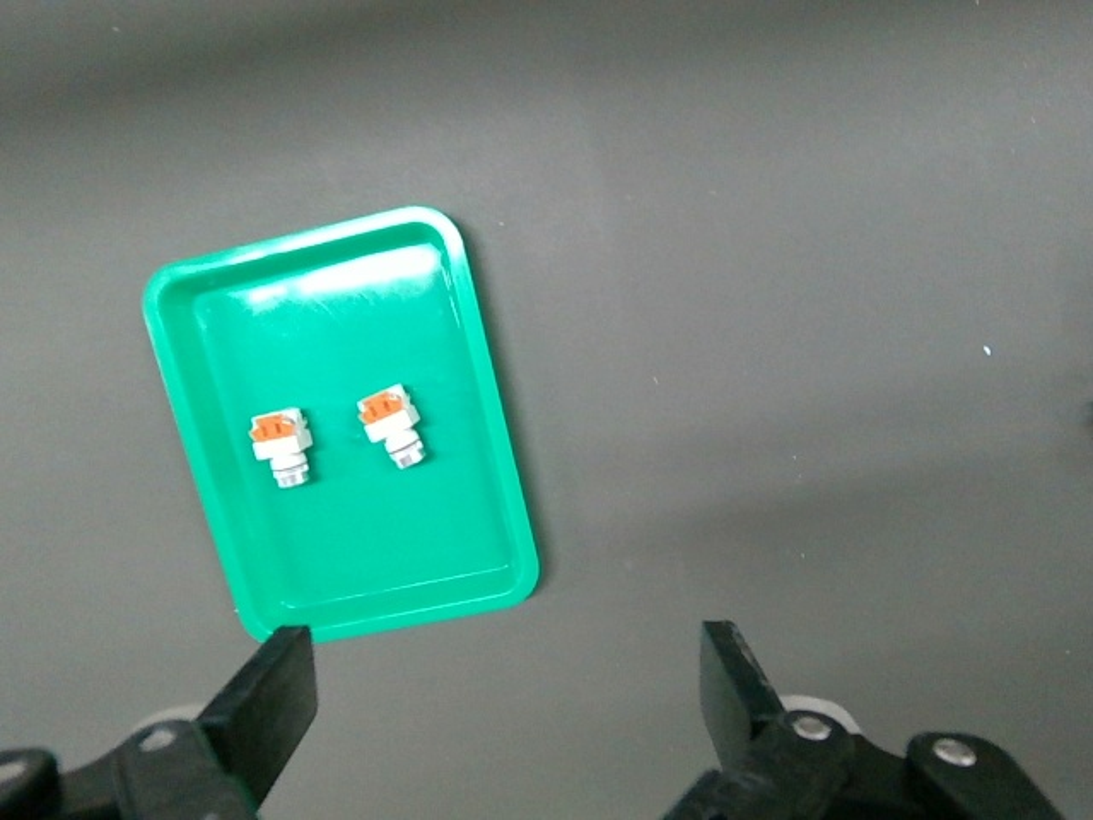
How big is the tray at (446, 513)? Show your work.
Actual span ~ 32.9 cm
Edges: (294, 235), (387, 629)
Span in pixels = sqrt((387 - 294)**2 + (629 - 235)**2) = 405 px
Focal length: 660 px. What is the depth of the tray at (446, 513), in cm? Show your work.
Distance = focal length * actual span / span in pixels = 660 * 32.9 / 405 = 53.6 cm
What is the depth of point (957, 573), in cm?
55.6
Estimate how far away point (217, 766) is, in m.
0.102
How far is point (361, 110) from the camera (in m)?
0.516
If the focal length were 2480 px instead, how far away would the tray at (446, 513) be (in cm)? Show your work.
Distance = focal length * actual span / span in pixels = 2480 * 32.9 / 405 = 201.5 cm
